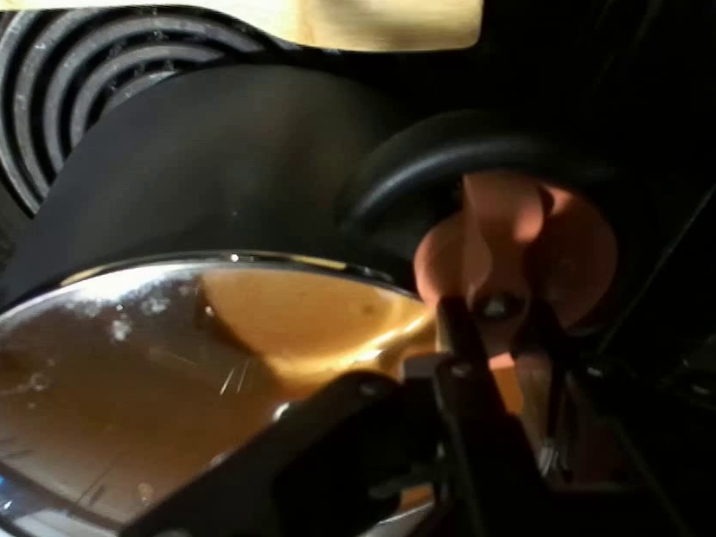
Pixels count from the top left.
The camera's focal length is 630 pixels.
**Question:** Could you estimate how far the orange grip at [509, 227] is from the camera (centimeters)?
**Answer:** 15.6 cm

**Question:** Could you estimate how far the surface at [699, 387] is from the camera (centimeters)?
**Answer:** 11.7 cm

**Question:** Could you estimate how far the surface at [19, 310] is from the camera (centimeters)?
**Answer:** 17.1 cm

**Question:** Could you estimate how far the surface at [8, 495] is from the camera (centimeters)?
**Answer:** 24.1 cm

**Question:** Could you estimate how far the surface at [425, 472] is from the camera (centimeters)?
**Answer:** 12.3 cm

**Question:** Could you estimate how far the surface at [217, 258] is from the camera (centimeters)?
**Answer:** 17.0 cm

